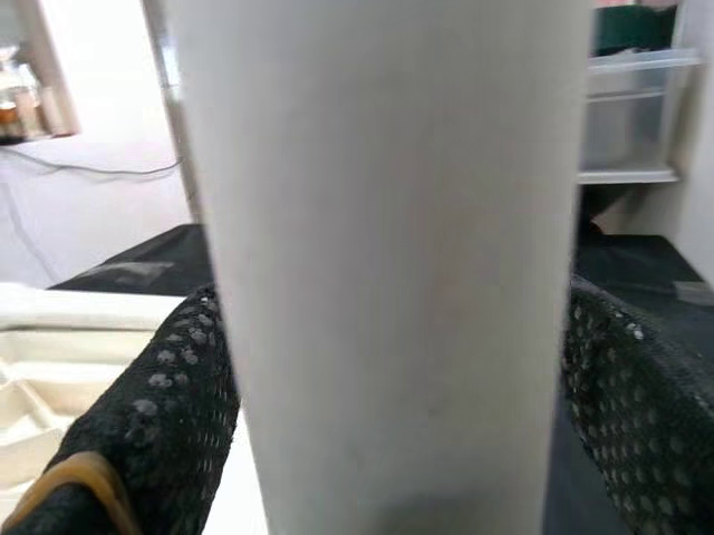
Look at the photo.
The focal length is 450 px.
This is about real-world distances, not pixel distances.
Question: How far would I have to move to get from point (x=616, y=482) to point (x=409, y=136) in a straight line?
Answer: ~64 millimetres

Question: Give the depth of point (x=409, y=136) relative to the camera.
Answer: Roughly 35 millimetres.

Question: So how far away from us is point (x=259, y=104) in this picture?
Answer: The camera is 44 millimetres from point (x=259, y=104).

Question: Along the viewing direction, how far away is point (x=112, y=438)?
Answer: 54 millimetres, roughly.

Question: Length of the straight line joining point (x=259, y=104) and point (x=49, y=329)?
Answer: 449 millimetres

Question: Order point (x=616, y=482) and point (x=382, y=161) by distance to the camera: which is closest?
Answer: Closer: point (x=382, y=161)

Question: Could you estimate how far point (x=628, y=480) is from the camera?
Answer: About 64 millimetres from the camera.

